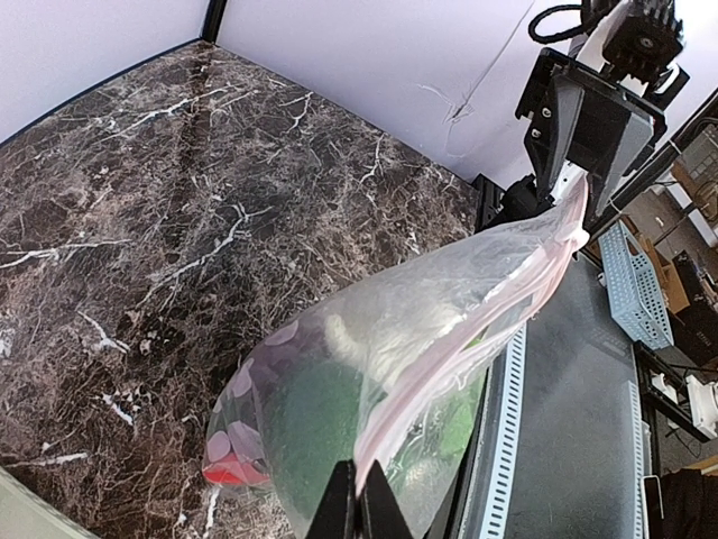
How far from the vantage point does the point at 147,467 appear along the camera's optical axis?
0.28m

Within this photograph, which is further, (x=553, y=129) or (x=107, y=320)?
(x=107, y=320)

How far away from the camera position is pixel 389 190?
644 millimetres

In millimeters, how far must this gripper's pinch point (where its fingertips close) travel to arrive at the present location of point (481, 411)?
423

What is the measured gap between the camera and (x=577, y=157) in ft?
0.76

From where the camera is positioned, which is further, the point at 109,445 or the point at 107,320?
the point at 107,320

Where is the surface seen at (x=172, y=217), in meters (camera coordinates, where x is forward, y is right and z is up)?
(0.436, -0.217, 0.066)

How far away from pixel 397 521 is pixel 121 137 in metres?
0.58

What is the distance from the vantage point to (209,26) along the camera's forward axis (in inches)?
28.96

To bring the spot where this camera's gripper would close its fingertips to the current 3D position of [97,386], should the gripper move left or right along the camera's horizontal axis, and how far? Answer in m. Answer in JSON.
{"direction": "left", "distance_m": 0.239}

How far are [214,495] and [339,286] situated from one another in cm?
28.4

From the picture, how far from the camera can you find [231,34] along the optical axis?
2.509 feet

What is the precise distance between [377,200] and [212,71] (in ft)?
1.38

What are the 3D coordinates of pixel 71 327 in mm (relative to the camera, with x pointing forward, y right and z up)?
(313, -278, -56)

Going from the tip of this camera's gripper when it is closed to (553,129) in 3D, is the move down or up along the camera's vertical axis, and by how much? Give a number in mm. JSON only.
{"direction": "up", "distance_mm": 137}

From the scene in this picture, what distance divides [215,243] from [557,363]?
0.56m

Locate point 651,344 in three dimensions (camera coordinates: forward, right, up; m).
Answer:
(0.697, 0.705, -0.170)

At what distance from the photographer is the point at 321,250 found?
503 millimetres

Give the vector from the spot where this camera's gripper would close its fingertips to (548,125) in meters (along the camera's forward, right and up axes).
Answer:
(0.131, 0.131, 0.152)

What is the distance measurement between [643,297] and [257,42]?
1.17 meters

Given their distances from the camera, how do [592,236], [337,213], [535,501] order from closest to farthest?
[535,501] → [337,213] → [592,236]

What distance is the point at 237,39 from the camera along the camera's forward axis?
2.525 feet

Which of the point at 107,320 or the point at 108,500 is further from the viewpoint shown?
the point at 107,320

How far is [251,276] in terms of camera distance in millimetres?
438

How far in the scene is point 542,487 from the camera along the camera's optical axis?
42.0 cm

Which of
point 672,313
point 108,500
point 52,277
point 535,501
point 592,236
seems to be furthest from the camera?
point 672,313

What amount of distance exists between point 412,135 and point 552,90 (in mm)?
648
